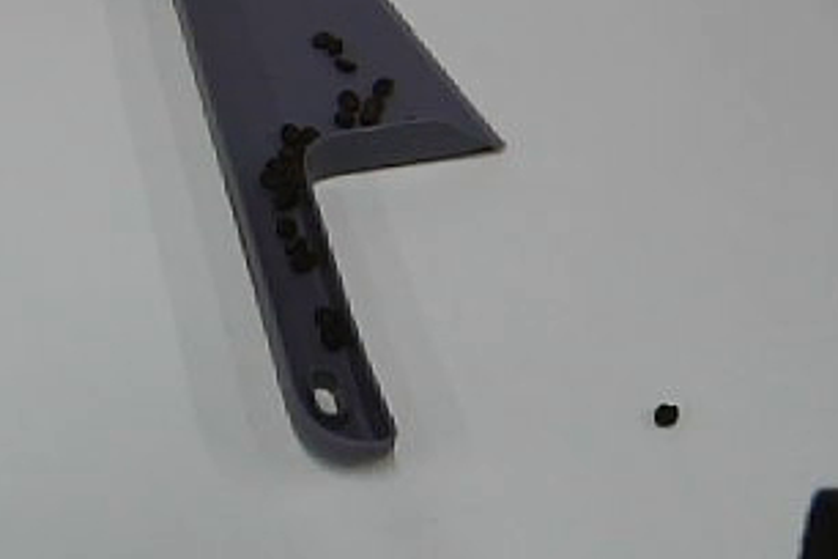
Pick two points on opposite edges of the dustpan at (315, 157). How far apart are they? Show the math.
True size ≈ 10.6 cm
Endpoints: (225, 183), (478, 112)
Apparent size = √((478 − 225)² + (183 − 112)²) = 263 px
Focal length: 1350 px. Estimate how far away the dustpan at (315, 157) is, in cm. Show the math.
Depth = focal length × true size / apparent size = 1350 × 10.6 / 263 = 54.4 cm
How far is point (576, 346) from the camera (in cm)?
46.4
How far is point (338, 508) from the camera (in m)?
0.419
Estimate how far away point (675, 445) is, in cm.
43.7
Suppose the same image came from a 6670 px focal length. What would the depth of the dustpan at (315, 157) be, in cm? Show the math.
Depth = focal length × true size / apparent size = 6670 × 10.6 / 263 = 268.8 cm
